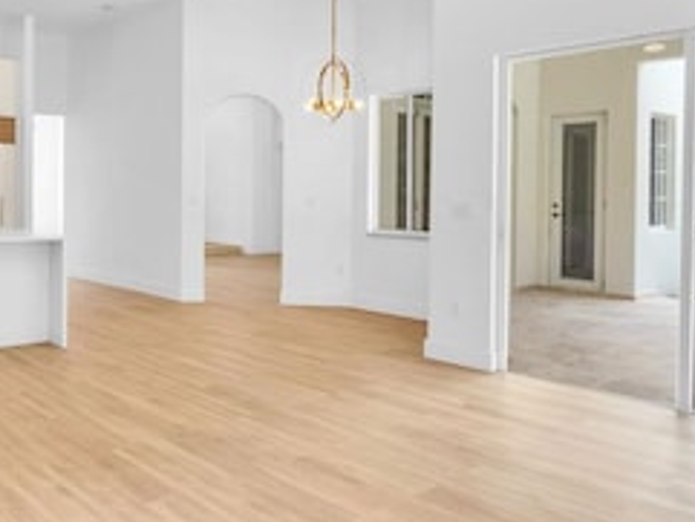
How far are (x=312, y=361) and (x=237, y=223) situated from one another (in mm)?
8238

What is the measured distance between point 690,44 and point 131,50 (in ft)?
19.5

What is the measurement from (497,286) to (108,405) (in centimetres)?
285

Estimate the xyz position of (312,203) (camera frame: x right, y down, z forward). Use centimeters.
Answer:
(-48, -67, 789)

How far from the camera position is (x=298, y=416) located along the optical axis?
4032mm

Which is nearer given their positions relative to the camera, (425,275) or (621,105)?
(425,275)

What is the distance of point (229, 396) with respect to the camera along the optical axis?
4.30 metres

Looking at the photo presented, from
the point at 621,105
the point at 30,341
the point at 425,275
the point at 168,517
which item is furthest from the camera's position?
the point at 621,105

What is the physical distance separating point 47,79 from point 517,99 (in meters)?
6.22

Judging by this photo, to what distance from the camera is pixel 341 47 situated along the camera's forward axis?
7.89 metres

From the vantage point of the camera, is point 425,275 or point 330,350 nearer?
point 330,350

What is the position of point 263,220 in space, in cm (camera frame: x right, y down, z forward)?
(-170, -79, 1306)

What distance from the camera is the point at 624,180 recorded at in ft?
30.1

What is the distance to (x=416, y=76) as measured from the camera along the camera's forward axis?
24.5 feet

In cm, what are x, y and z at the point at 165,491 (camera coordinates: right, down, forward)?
(-80, 97, 291)

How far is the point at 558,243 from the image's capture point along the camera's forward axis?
9.88m

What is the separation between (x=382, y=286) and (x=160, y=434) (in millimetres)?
4431

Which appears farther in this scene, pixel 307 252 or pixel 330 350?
pixel 307 252

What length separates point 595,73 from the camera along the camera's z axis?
9270 mm

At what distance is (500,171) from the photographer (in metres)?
5.28

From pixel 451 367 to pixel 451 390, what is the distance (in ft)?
2.08

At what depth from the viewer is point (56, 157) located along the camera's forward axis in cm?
949

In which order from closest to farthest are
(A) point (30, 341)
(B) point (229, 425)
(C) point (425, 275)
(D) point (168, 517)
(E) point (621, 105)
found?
(D) point (168, 517)
(B) point (229, 425)
(A) point (30, 341)
(C) point (425, 275)
(E) point (621, 105)
